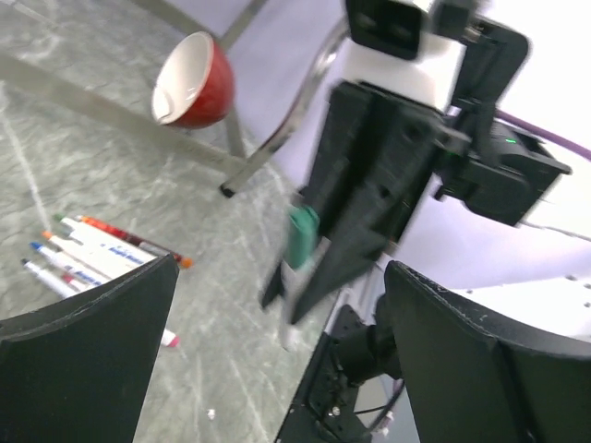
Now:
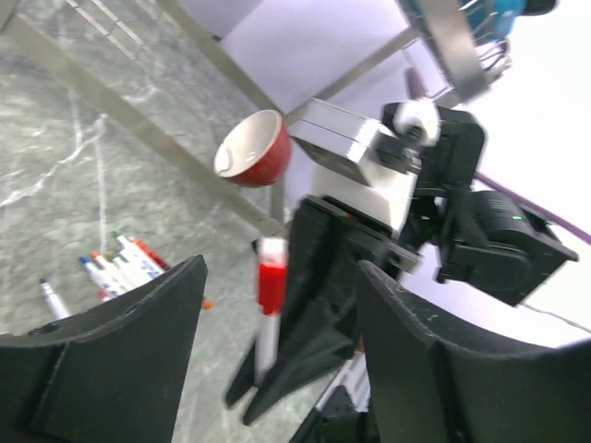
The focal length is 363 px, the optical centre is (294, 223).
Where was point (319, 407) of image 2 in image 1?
[327, 331]
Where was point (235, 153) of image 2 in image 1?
[174, 94]
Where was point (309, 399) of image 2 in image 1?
[316, 326]
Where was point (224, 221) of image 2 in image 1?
[183, 172]
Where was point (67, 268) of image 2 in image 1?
[13, 265]
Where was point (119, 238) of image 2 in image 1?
[64, 221]
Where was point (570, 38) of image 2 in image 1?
out of view
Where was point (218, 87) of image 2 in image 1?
[135, 22]
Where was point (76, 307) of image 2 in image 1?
[38, 305]
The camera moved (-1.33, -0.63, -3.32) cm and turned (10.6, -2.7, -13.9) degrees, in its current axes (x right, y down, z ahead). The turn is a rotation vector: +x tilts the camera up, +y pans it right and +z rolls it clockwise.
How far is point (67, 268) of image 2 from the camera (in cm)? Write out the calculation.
In image 1: (13, 265)
Lens distortion: small
Corrected for the turn = (13, 265) rotated by (-10.6, 2.7, 13.9) degrees = (24, 265)
Shift in x = 24 - 67 = -43 px
Pixels from centre = 24 - 294 = -270 px
Depth = (focal length * move right - pixels from centre * move ahead) / shift = (363 * (-1.33) - (-270) * (-3.32)) / (-43) = (-482.79 - 896.4) / (-43) = -1379.19 / (-43) = 32.1 cm
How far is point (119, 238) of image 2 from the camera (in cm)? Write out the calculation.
In image 1: (64, 221)
Lens distortion: small
Corrected for the turn = (64, 221) rotated by (-10.6, 2.7, 13.9) degrees = (86, 235)
Shift in x = 86 - 119 = -33 px
Pixels from centre = 86 - 294 = -208 px
Depth = (focal length * move right - pixels from centre * move ahead) / shift = (363 * (-1.33) - (-208) * (-3.32)) / (-33) = (-482.79 - 690.56) / (-33) = -1173.35 / (-33) = 35.6 cm
